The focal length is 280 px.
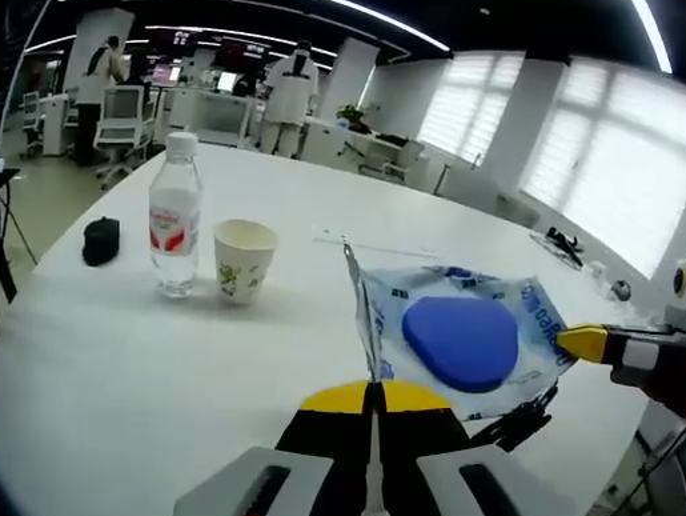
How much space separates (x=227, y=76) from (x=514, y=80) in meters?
3.583

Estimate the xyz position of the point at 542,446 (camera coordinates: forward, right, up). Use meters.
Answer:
(0.218, 0.234, -0.233)

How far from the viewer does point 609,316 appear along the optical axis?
0.671 metres

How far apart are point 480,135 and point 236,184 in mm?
3636

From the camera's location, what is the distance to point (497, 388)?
0.533ft

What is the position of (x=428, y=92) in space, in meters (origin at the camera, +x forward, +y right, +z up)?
(4.445, 1.518, 3.108)

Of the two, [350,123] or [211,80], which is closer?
[211,80]

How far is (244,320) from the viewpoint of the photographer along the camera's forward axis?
296 mm

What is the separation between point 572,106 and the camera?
185.6 cm

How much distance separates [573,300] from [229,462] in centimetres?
97.3

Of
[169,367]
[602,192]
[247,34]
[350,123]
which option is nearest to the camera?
[169,367]

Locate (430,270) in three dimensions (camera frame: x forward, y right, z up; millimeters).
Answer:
(221, 71, -10)

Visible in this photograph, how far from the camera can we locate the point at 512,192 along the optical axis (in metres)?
2.659

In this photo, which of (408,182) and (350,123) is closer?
(408,182)

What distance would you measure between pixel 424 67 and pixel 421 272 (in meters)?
6.087

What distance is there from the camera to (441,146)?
156.81 inches

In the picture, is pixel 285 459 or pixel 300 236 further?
pixel 300 236

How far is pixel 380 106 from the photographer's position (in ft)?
19.285

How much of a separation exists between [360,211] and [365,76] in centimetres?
607.8

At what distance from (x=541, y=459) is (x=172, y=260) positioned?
467 mm

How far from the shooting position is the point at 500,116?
2.876 m

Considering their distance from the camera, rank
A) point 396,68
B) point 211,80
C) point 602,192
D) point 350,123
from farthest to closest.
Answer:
1. point 396,68
2. point 350,123
3. point 211,80
4. point 602,192

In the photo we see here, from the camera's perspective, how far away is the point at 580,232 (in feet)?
6.113
